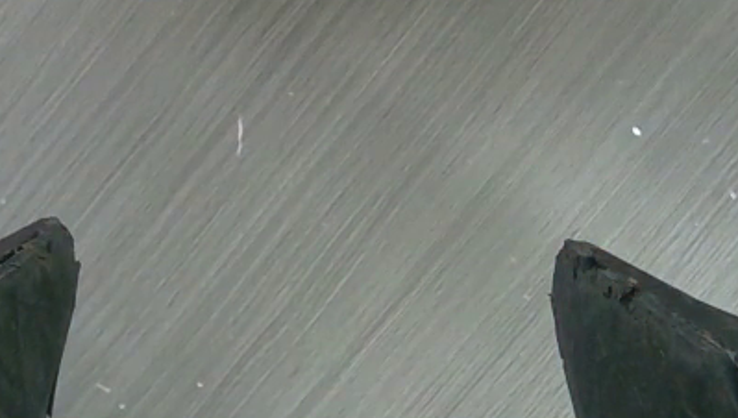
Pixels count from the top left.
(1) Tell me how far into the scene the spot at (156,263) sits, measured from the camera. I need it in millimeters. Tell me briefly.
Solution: The depth of the spot at (156,263) is 517 millimeters.
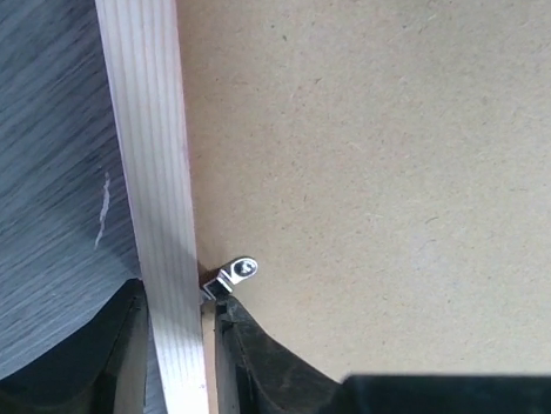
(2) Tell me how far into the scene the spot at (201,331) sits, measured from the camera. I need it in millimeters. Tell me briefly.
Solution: The depth of the spot at (201,331) is 145 millimeters.
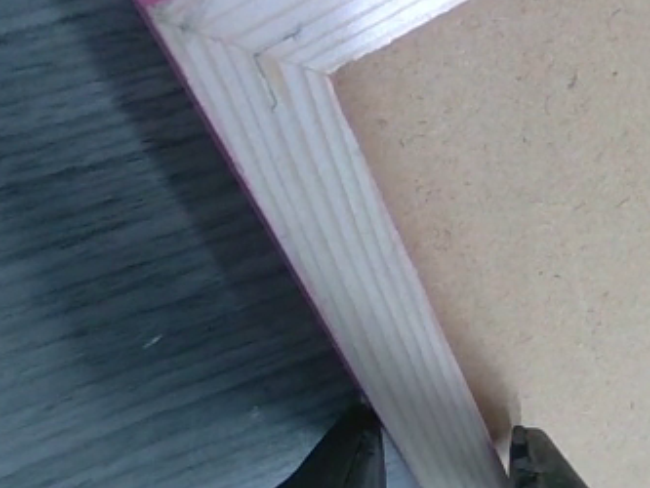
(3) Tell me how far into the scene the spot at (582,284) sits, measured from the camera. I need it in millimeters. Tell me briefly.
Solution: The depth of the spot at (582,284) is 142 millimeters.
